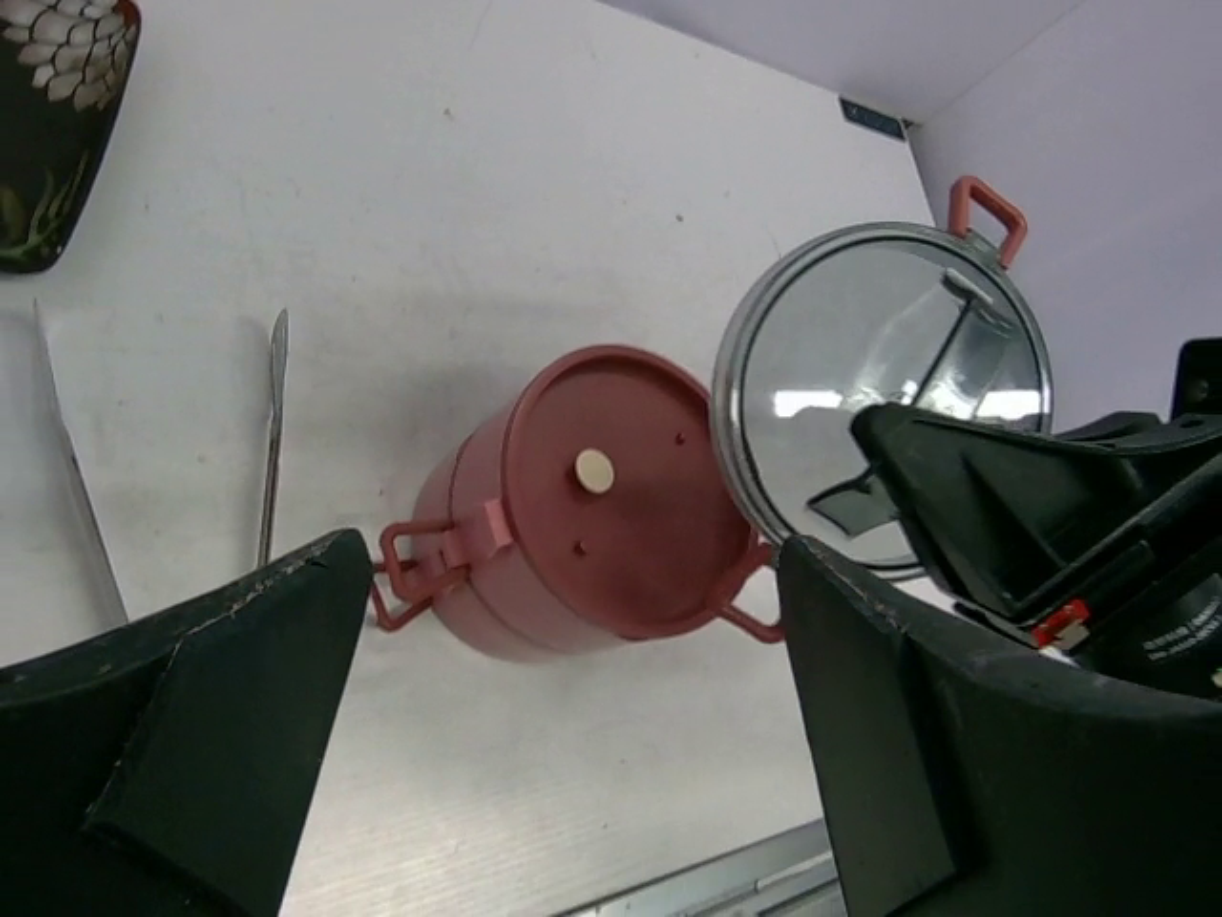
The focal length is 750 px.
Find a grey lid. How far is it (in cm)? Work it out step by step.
Position in the image: (905, 314)
Edge pixels: (754, 524), (993, 251)
Size in the image = √((993 − 754)² + (524 − 251)²) = 363 px
Physical size ≈ 14.5 cm
Depth = focal length × physical size / size in the image = 750 × 14.5 / 363 = 30.0 cm
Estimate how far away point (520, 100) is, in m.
0.582
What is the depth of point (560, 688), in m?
0.456
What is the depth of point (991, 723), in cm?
6.8
